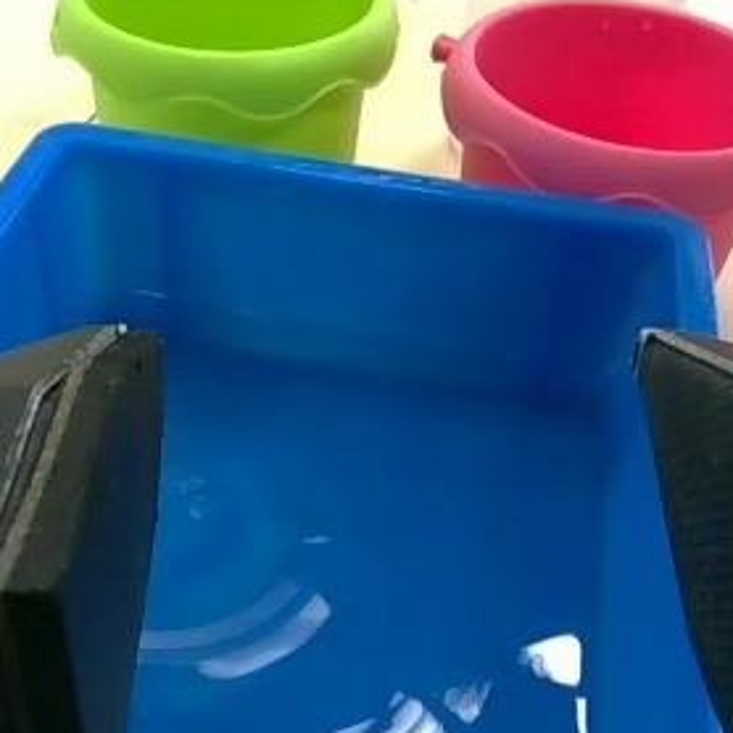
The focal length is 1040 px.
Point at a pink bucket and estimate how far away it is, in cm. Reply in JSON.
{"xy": [586, 98], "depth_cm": 38.3}
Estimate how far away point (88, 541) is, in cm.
6.3
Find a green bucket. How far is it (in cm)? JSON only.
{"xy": [183, 67], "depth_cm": 31.7}
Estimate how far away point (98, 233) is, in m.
0.307
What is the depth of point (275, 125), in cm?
33.7
